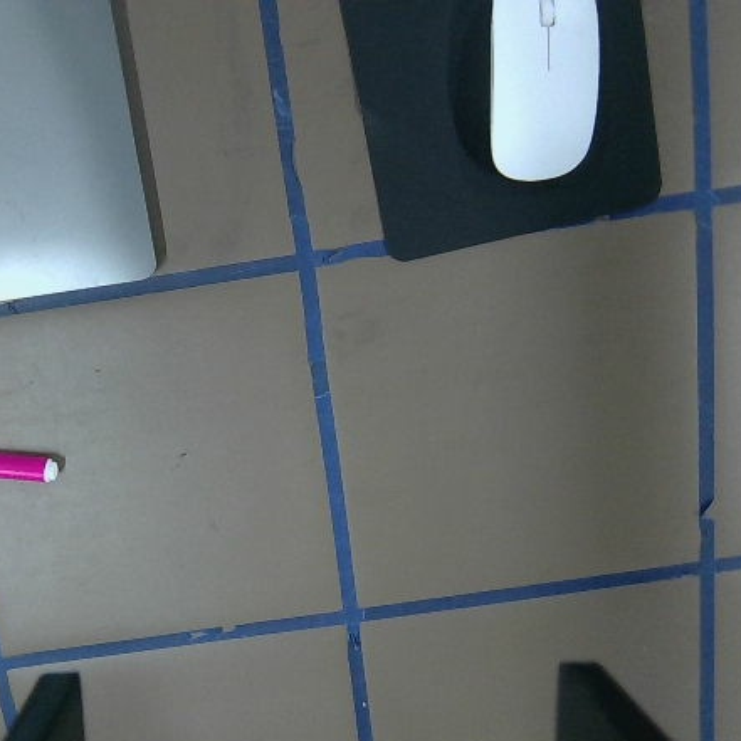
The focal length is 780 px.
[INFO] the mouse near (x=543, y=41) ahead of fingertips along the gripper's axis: 289 millimetres
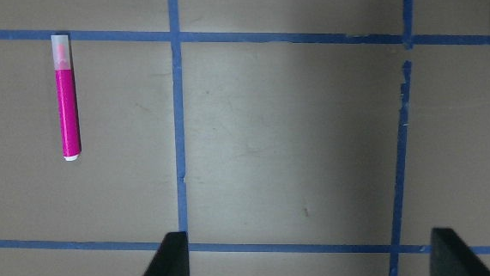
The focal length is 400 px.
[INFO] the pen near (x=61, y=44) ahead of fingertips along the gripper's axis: 259 millimetres
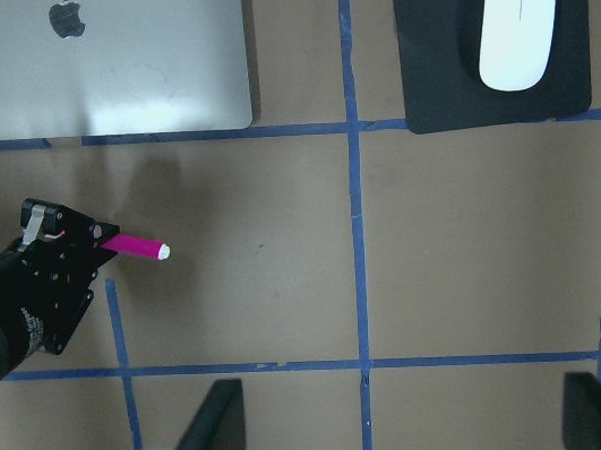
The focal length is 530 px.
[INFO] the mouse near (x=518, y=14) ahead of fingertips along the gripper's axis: 294 millimetres
